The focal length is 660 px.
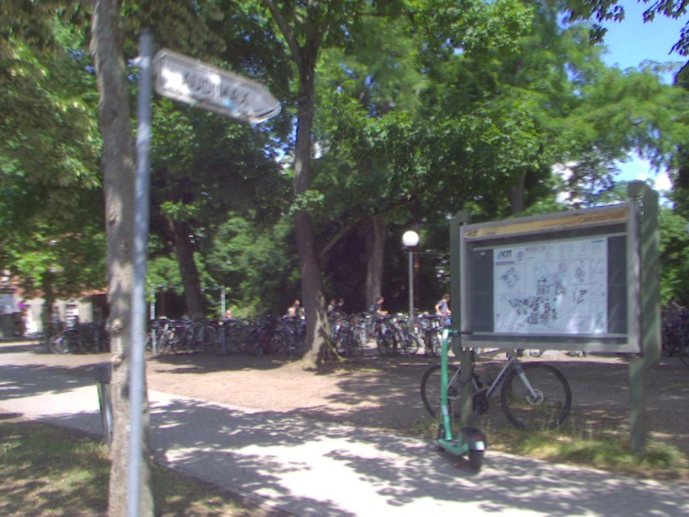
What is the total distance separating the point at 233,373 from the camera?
13.9 meters

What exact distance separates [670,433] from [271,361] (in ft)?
37.3

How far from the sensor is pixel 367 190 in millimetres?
13946

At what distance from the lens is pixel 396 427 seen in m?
7.60

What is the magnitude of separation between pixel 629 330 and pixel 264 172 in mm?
8347

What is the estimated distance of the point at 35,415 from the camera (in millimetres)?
9086

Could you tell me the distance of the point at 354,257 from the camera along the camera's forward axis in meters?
34.6

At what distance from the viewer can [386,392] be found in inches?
414

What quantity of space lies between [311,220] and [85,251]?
30.7 m

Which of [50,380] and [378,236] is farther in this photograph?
[378,236]

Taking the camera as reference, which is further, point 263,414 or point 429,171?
point 429,171

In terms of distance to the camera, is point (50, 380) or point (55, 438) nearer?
point (55, 438)

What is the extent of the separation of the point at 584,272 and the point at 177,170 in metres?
8.80

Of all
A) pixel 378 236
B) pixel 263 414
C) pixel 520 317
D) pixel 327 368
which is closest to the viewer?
pixel 520 317

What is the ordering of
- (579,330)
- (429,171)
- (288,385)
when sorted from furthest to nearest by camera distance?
(429,171) → (288,385) → (579,330)

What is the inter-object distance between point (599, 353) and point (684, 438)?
1.13 metres

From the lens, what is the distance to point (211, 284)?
47.1 m

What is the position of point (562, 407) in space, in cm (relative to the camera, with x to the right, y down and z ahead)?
(265, 176, 812)

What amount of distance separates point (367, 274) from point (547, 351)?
92.8ft

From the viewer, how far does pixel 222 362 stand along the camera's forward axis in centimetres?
1683

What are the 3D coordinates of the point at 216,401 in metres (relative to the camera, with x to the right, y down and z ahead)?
(-2.01, 2.14, 10.17)

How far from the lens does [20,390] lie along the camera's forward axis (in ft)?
39.3

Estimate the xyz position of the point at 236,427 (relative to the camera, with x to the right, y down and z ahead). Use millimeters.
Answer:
(-1302, 1951, 7803)
